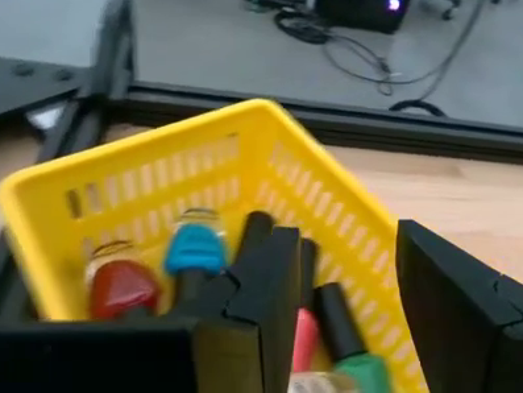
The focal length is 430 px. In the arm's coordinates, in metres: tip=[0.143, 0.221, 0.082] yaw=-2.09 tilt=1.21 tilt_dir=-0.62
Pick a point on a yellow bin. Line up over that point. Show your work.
Yellow bin: at (235, 161)
Spot straight below the gripper: (284, 358)
Offset right in the picture ≈ -0.031 m
Offset up in the picture ≈ 0.081 m
Picture right, in the arm's axes = (cos(yaw), sin(yaw)) = (cos(-2.09), sin(-2.09)) = (-0.496, -0.868)
Picture up, in the arm's axes = (-sin(yaw), cos(yaw)) = (0.868, -0.496)
Move = offset right × picture right + offset up × picture up = -0.031 × (-0.496, -0.868) + 0.081 × (0.868, -0.496) = (0.086, -0.013) m
New position = tip + move = (0.143, 0.221) + (0.086, -0.013) = (0.229, 0.208) m
Length of the move = √(0.086² + (-0.013)²) = 0.087 m
Already lined up (within 0.02 m)? 0.087 ≥ 0.02, so no
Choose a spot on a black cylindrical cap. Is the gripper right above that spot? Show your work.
Black cylindrical cap: at (337, 327)
Spot straight below the gripper: (284, 358)
Offset right in the picture ≈ 0.020 m
Offset up in the picture ≈ 0.011 m
Picture right, in the arm's axes = (cos(yaw), sin(yaw)) = (cos(-2.09), sin(-2.09)) = (-0.496, -0.868)
Picture up, in the arm's axes = (-sin(yaw), cos(yaw)) = (0.868, -0.496)
Move = offset right × picture right + offset up × picture up = 0.020 × (-0.496, -0.868) + 0.011 × (0.868, -0.496) = (0.000, -0.023) m
New position = tip + move = (0.143, 0.221) + (0.000, -0.023) = (0.143, 0.198) m
Length of the move = √(0.000² + (-0.023)²) = 0.023 m
Lined up (within 0.02 m)? 0.023 ≥ 0.02, so no
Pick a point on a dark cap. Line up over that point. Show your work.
Dark cap: at (311, 252)
Spot straight below the gripper: (284, 358)
Offset right in the picture ≈ 0.008 m
Offset up in the picture ≈ 0.041 m
Picture right, in the arm's axes = (cos(yaw), sin(yaw)) = (cos(-2.09), sin(-2.09)) = (-0.496, -0.868)
Picture up, in the arm's axes = (-sin(yaw), cos(yaw)) = (0.868, -0.496)
Move = offset right × picture right + offset up × picture up = 0.008 × (-0.496, -0.868) + 0.041 × (0.868, -0.496) = (0.032, -0.027) m
New position = tip + move = (0.143, 0.221) + (0.032, -0.027) = (0.175, 0.194) m
Length of the move = √(0.032² + (-0.027)²) = 0.042 m
Already lined up (within 0.02 m)? 0.042 ≥ 0.02, so no
